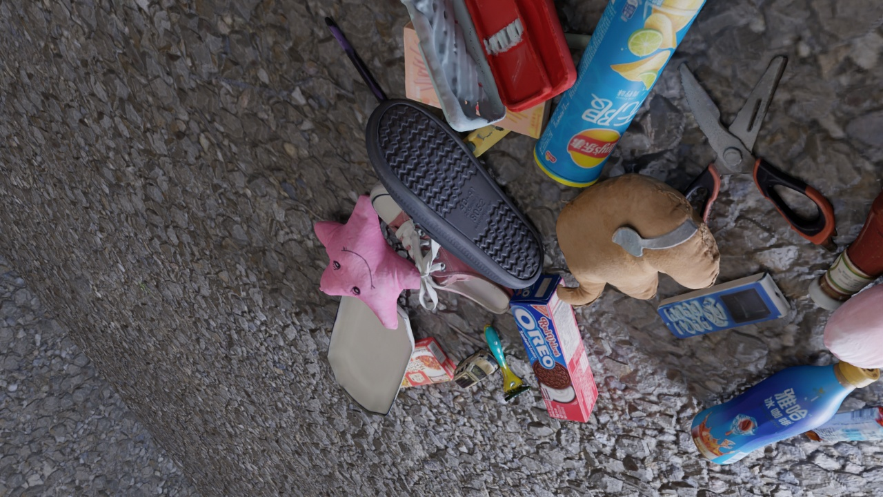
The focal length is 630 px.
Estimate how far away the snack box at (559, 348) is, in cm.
81.9
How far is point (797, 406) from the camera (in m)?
0.644
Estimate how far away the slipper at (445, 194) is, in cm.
72.4
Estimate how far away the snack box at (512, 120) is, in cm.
64.0
